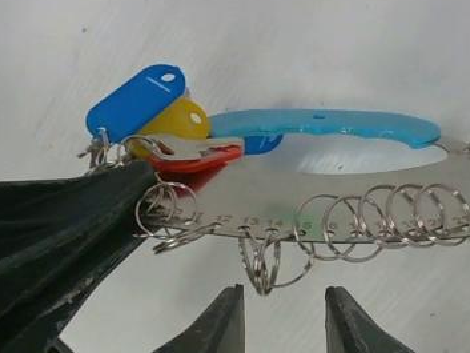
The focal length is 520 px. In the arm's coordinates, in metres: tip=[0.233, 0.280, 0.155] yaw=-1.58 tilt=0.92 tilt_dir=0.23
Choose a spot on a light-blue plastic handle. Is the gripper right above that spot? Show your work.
Light-blue plastic handle: at (412, 129)
Where the gripper would land: (363, 266)
Offset right in the picture ≈ 0.028 m
Offset up in the picture ≈ 0.068 m
Picture right, in the arm's axes = (cos(yaw), sin(yaw)) = (cos(-1.58), sin(-1.58)) = (-0.009, -1.000)
Picture up, in the arm's axes = (-sin(yaw), cos(yaw)) = (1.000, -0.009)
Move = offset right × picture right + offset up × picture up = 0.028 × (-0.009, -1.000) + 0.068 × (1.000, -0.009) = (0.068, -0.029) m
Goal = tip + move = (0.233, 0.280) + (0.068, -0.029) = (0.301, 0.251) m
Length of the move = √(0.068² + (-0.029)²) = 0.074 m
Lined up (within 0.02 m)? 0.074 ≥ 0.02, so no
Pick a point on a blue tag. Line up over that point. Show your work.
Blue tag: at (153, 88)
Where the gripper would land: (363, 266)
Offset right in the picture ≈ -0.071 m
Offset up in the picture ≈ 0.078 m
Picture right, in the arm's axes = (cos(yaw), sin(yaw)) = (cos(-1.58), sin(-1.58)) = (-0.009, -1.000)
Picture up, in the arm's axes = (-sin(yaw), cos(yaw)) = (1.000, -0.009)
Move = offset right × picture right + offset up × picture up = -0.071 × (-0.009, -1.000) + 0.078 × (1.000, -0.009) = (0.079, 0.070) m
Goal = tip + move = (0.233, 0.280) + (0.079, 0.070) = (0.312, 0.350) m
Length of the move = √(0.079² + 0.070²) = 0.106 m
Lined up already (within 0.02 m)? 0.106 ≥ 0.02, so no
